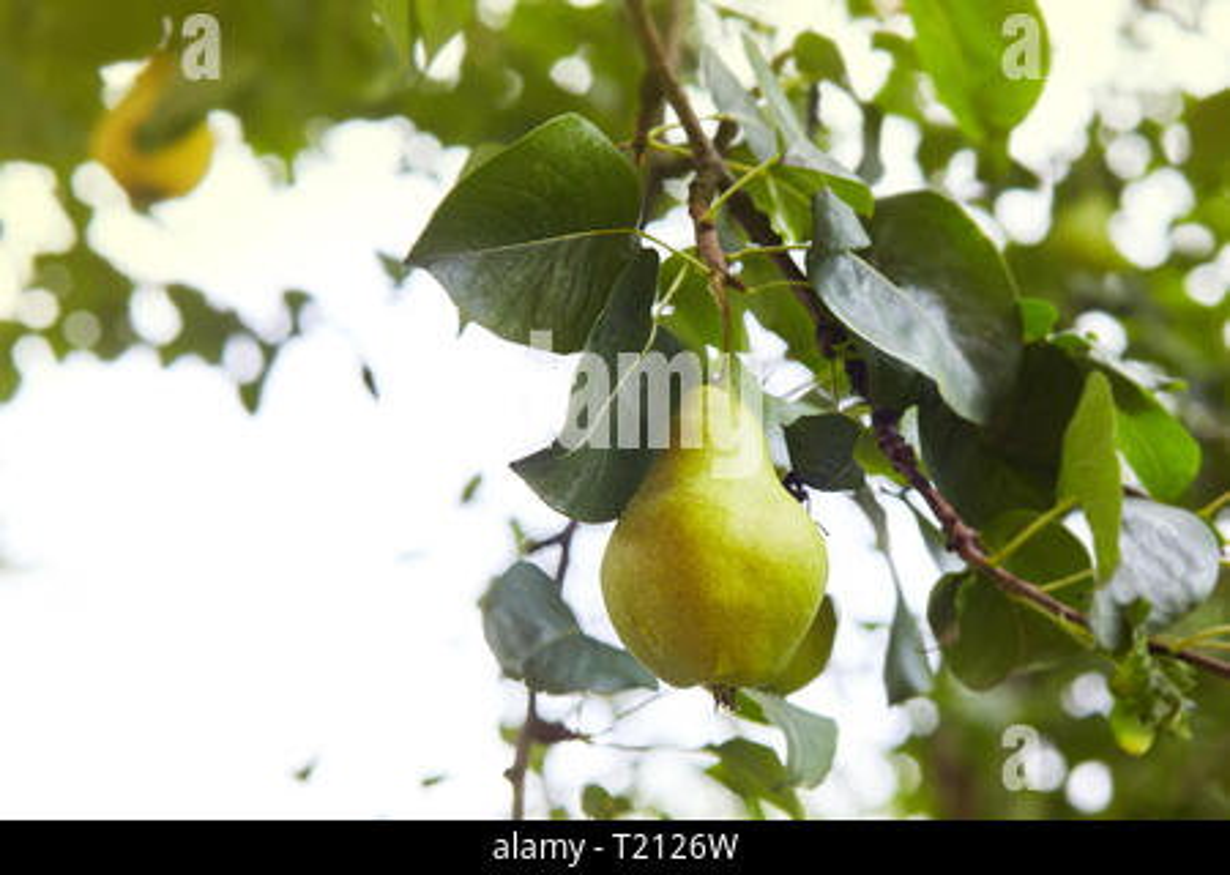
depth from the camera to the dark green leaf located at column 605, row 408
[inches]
approximately 22.0 in
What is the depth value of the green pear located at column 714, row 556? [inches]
approximately 21.0 in
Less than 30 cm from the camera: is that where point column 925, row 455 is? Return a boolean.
false
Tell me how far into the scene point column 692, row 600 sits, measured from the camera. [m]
approximately 0.530 m
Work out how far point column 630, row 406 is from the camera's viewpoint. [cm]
approximately 57.7 cm
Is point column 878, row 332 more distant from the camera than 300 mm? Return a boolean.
true
